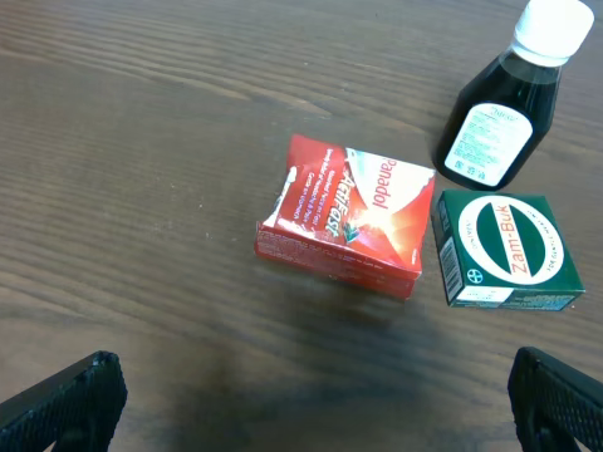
Toward the white cap near <557, 20>, the red Panadol box near <344, 226> must move in the image in this vertical direction: up.
If the white cap near <557, 20> were picked up and set down at the red Panadol box near <344, 226>, it would have traveled across the image to the left.
Since the red Panadol box near <344, 226> won't move, the green Zam-Buk box near <506, 258> must go to the left in the image to meet it.
For the green Zam-Buk box near <506, 258> versus the white cap near <557, 20> in the camera frame, the vertical direction is down.
